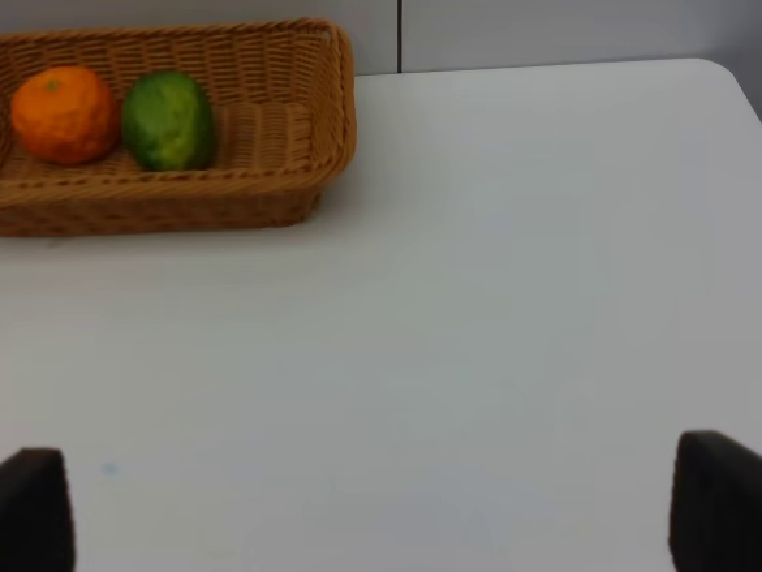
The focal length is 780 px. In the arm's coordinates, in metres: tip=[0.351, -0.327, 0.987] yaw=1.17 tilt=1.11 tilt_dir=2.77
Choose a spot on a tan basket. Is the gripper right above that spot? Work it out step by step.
Tan basket: at (151, 205)
Where the gripper would land: below the picture
Gap right in the picture ≈ -0.139 m
Gap up in the picture ≈ 0.308 m
Picture right, in the arm's axes = (cos(yaw), sin(yaw)) = (cos(1.17), sin(1.17)) = (0.390, 0.921)
Picture up, in the arm's axes = (-sin(yaw), cos(yaw)) = (-0.921, 0.390)
Move = gap right × picture right + gap up × picture up = -0.139 × (0.390, 0.921) + 0.308 × (-0.921, 0.390) = (-0.338, -0.008) m
Goal = tip + move = (0.351, -0.327) + (-0.338, -0.008) = (0.013, -0.335) m
Length of the move = √((-0.338)² + (-0.008)²) = 0.338 m
Lined up (within 0.02 m)? 0.338 ≥ 0.02, so no
